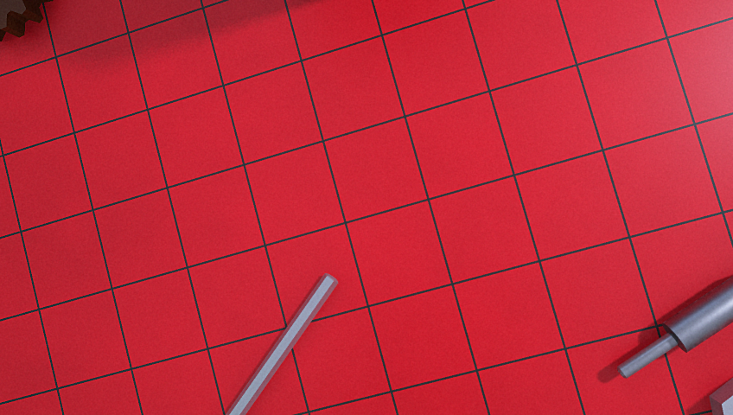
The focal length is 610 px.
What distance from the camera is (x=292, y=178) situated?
19.4 cm

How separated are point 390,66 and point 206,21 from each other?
6.2cm

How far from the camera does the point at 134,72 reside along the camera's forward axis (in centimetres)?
20.2

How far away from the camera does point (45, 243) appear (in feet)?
0.67

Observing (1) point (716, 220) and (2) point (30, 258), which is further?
(2) point (30, 258)

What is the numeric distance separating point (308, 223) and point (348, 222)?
0.042 feet

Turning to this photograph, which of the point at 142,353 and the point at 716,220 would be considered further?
the point at 142,353

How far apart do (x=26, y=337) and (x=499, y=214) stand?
159 mm

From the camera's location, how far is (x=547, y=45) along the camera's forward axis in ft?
0.61

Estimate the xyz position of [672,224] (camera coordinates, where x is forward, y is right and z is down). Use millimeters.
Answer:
(178, 89, 5)

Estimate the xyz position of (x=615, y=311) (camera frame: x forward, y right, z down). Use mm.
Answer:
(179, 72, 30)

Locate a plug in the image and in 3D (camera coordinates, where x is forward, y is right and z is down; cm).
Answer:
(687, 328), at (16.8, 8.8, 3.3)

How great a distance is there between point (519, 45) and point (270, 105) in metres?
0.08

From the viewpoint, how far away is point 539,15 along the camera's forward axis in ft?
0.61

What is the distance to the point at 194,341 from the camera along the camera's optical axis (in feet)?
0.64

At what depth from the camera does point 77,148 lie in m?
0.20

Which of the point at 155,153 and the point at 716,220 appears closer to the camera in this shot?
the point at 716,220

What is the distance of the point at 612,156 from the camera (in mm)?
181
